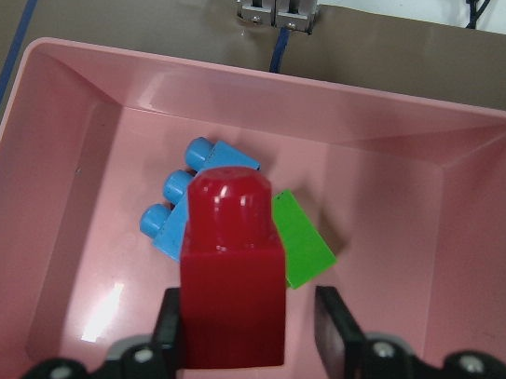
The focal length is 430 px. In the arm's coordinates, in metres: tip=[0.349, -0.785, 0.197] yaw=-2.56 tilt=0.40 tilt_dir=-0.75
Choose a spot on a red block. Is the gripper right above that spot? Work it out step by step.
Red block: pixel (233, 283)
Going straight down, the gripper lands at: (251, 314)
Gap right in the picture: about -0.004 m
Gap up in the picture: about 0.011 m
Picture right, in the arm's axes = (cos(yaw), sin(yaw)) = (cos(-2.56), sin(-2.56)) = (-0.836, -0.549)
Picture up, in the arm's axes = (-sin(yaw), cos(yaw)) = (0.549, -0.836)
Move = gap right * picture right + gap up * picture up = -0.004 * (-0.836, -0.549) + 0.011 * (0.549, -0.836) = (0.009, -0.007) m
New position = tip + move = (0.349, -0.785) + (0.009, -0.007) = (0.358, -0.792) m
Length of the move = sqrt(0.009^2 + (-0.007)^2) = 0.011 m
Lined up (within 0.02 m)? 0.011 < 0.02, so yes
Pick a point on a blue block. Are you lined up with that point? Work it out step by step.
Blue block: pixel (163, 224)
Going straight down, the gripper lands at: (251, 314)
Gap right in the picture: about -0.069 m
Gap up in the picture: about 0.054 m
Picture right, in the arm's axes = (cos(yaw), sin(yaw)) = (cos(-2.56), sin(-2.56)) = (-0.836, -0.549)
Picture up, in the arm's axes = (-sin(yaw), cos(yaw)) = (0.549, -0.836)
Move = gap right * picture right + gap up * picture up = -0.069 * (-0.836, -0.549) + 0.054 * (0.549, -0.836) = (0.087, -0.007) m
New position = tip + move = (0.349, -0.785) + (0.087, -0.007) = (0.436, -0.792) m
Length of the move = sqrt(0.087^2 + (-0.007)^2) = 0.087 m
Lined up (within 0.02 m)? 0.087 >= 0.02, so no
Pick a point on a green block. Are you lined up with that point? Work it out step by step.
Green block: pixel (307, 253)
Going straight down, the gripper lands at: (251, 314)
Gap right in the picture: about 0.036 m
Gap up in the picture: about 0.031 m
Picture right, in the arm's axes = (cos(yaw), sin(yaw)) = (cos(-2.56), sin(-2.56)) = (-0.836, -0.549)
Picture up, in the arm's axes = (-sin(yaw), cos(yaw)) = (0.549, -0.836)
Move = gap right * picture right + gap up * picture up = 0.036 * (-0.836, -0.549) + 0.031 * (0.549, -0.836) = (-0.013, -0.046) m
New position = tip + move = (0.349, -0.785) + (-0.013, -0.046) = (0.336, -0.831) m
Length of the move = sqrt((-0.013)^2 + (-0.046)^2) = 0.048 m
Lined up (within 0.02 m)? 0.048 >= 0.02, so no
